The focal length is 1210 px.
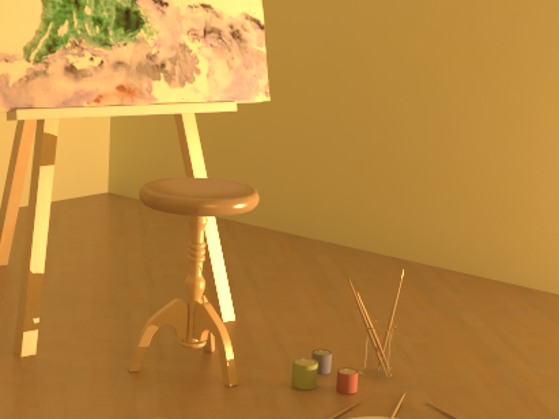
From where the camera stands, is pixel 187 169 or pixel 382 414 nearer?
pixel 382 414

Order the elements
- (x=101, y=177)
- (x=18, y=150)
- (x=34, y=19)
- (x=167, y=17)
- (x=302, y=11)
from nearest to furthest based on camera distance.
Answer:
(x=34, y=19)
(x=167, y=17)
(x=18, y=150)
(x=302, y=11)
(x=101, y=177)

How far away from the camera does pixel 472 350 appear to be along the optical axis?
3.96 m

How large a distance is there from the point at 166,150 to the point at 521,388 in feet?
8.76

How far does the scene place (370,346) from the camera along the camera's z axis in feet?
11.9

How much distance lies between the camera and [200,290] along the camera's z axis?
3559 millimetres

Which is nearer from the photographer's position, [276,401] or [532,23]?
[276,401]

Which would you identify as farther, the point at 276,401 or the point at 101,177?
the point at 101,177

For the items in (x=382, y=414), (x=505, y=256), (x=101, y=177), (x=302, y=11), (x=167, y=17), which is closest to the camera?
(x=382, y=414)

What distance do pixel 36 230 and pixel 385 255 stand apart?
6.28 feet

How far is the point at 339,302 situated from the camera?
14.5 feet

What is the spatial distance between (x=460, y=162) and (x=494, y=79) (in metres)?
0.37

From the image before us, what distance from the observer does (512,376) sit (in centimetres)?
373

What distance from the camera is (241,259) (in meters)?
4.94

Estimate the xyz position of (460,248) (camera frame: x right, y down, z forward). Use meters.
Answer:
(0.74, 0.16, 4.93)

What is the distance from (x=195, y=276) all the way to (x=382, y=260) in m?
1.65

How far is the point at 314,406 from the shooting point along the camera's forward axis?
3.39 metres

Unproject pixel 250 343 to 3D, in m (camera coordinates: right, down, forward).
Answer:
(-0.09, 0.43, 3.89)

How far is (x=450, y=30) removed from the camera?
15.8 feet

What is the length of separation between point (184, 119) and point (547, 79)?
149cm

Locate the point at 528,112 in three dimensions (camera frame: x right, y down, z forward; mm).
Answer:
(964, -377, 4663)

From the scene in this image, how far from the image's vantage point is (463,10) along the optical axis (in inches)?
188

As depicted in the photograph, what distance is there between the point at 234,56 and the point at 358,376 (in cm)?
115
